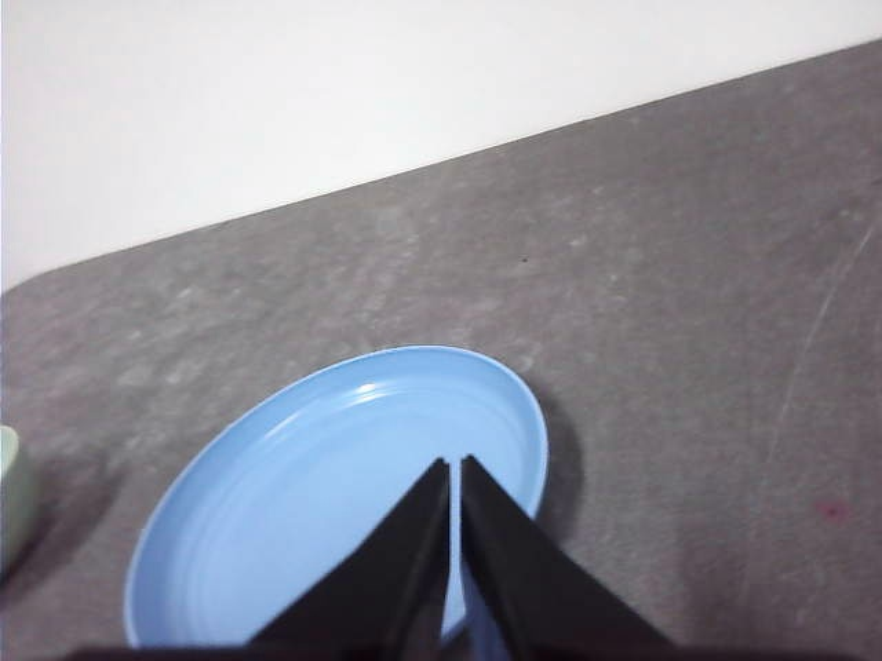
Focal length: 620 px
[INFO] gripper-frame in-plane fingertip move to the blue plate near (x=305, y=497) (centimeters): left: 7.6 and down: 12.5
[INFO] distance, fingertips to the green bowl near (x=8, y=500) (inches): 13.0
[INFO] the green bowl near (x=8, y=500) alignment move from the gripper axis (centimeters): left: 24.2 and down: 13.8
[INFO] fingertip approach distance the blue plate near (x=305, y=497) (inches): 6.4
